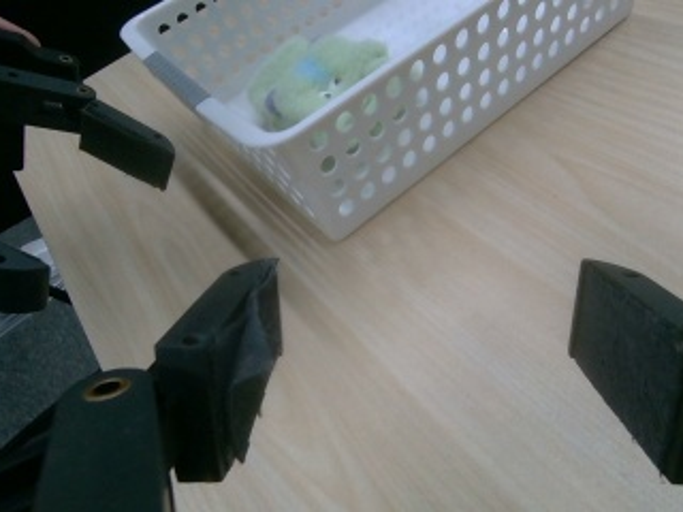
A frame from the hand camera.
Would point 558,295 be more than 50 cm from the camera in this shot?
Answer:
no
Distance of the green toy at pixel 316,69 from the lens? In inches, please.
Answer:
roughly 11.1 in
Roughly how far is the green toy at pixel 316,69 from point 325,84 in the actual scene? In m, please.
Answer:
roughly 0.010 m
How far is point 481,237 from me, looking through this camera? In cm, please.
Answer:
roughly 23.5 cm
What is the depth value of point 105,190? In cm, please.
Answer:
roughly 36.3 cm
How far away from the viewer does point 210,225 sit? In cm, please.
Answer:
roughly 30.4 cm
